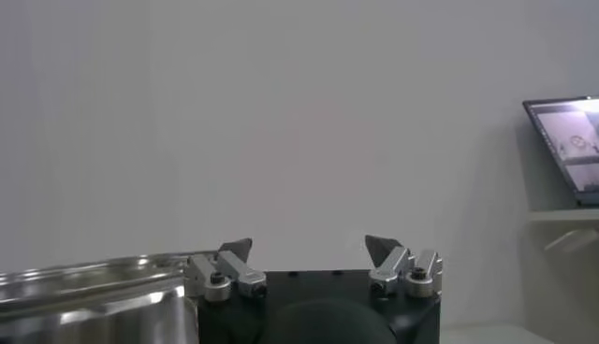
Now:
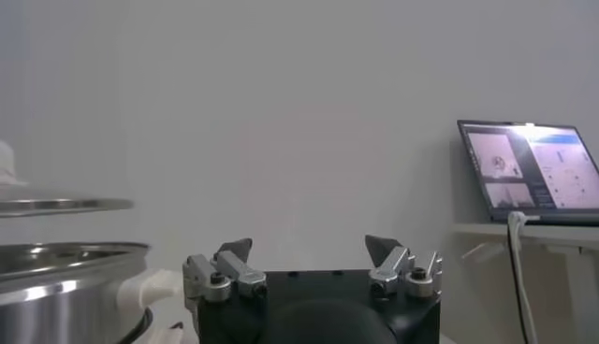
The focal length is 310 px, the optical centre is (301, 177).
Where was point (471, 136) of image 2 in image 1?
[541, 116]
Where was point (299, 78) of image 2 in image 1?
[350, 78]
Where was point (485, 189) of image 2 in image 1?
[566, 172]
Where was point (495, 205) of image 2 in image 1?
[581, 188]
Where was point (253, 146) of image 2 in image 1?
[310, 150]
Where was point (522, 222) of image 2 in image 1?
out of view
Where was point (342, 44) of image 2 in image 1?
[389, 39]
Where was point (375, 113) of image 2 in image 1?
[431, 104]
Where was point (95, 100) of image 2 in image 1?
[162, 121]
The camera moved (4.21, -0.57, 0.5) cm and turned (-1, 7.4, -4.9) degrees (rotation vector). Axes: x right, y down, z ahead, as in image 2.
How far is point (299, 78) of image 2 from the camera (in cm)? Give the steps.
In image 1: (350, 78)
Lens distortion: small
With the camera's turn undone = (350, 78) rotated by (1, -7.4, 4.9) degrees = (318, 76)
Shift in x = 318 − 299 = 19 px
Pixels from centre = 318 − 301 = 17 px
Depth = (focal length × move right − pixels from centre × move ahead) ÷ shift = (310 × 4.21 − 17 × 0.5) ÷ 19 = (1305.1 − 8.5) ÷ 19 = 1296.6 ÷ 19 = 68.2 cm
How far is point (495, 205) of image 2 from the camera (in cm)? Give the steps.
In image 1: (581, 188)
Lens distortion: small
With the camera's turn undone = (581, 188) rotated by (1, -7.4, 4.9) degrees = (514, 202)
Shift in x = 514 − 495 = 19 px
Pixels from centre = 514 − 301 = 213 px
Depth = (focal length × move right − pixels from centre × move ahead) ÷ shift = (310 × 4.21 − 213 × 0.5) ÷ 19 = (1305.1 − 106.5) ÷ 19 = 1198.6 ÷ 19 = 63.1 cm
